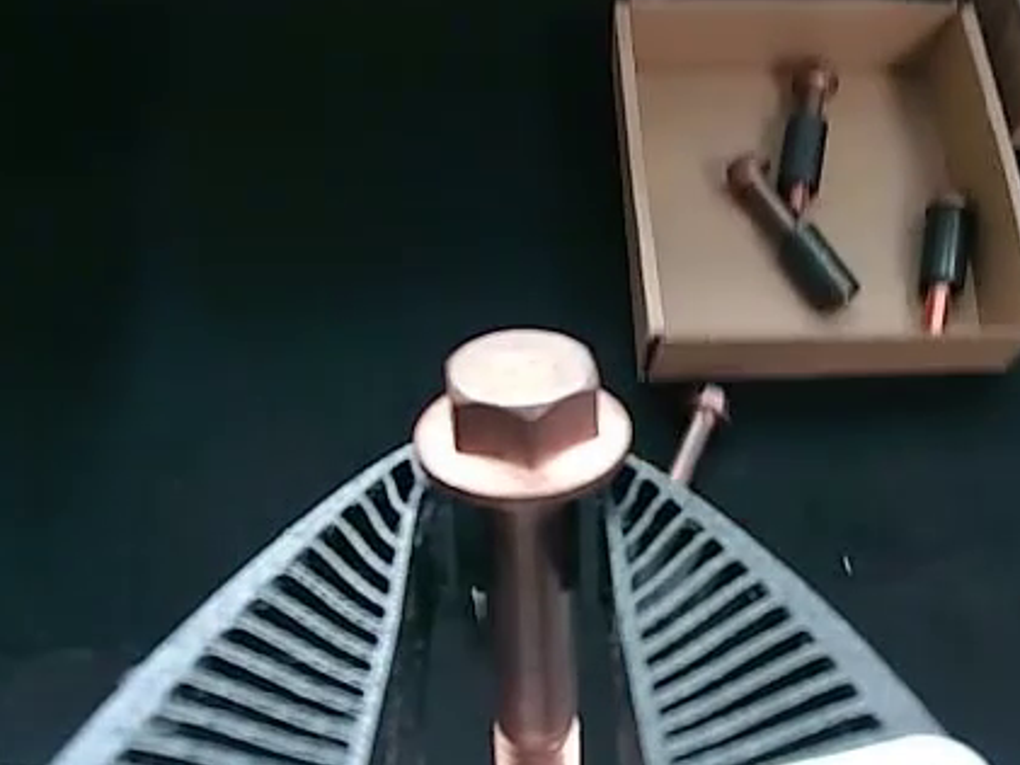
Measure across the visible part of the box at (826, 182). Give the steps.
True span ≈ 19.0 cm
Edges: (625, 190), (1015, 176)
Apparent span = sqrt((1015 - 625)^2 + (190 - 176)^2) = 390 px
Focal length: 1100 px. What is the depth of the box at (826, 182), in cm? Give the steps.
Depth = focal length * true span / apparent span = 1100 * 19.0 / 390 = 53.6 cm
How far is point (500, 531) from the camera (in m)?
0.117
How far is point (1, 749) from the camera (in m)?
0.385
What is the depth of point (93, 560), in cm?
42.7
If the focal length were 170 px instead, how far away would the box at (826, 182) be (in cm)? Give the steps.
Depth = focal length * true span / apparent span = 170 * 19.0 / 390 = 8.3 cm
